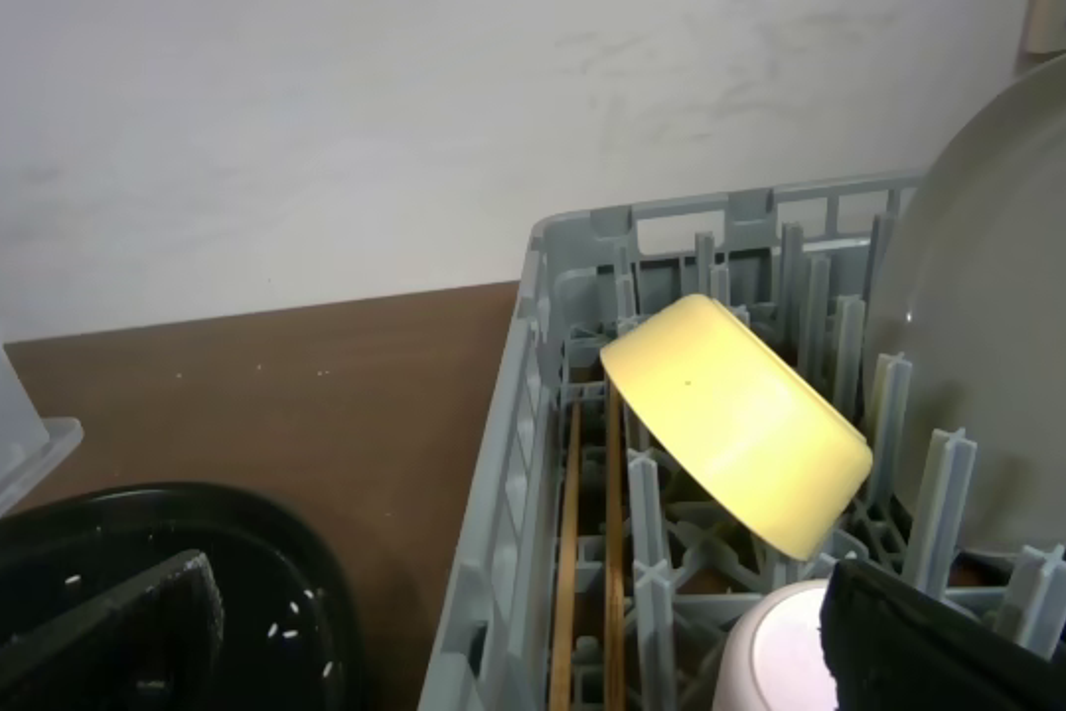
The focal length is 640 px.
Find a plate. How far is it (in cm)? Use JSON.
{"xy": [1011, 299], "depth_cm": 27.5}
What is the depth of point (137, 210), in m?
0.629
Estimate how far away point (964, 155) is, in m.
0.297
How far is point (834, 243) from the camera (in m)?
0.448
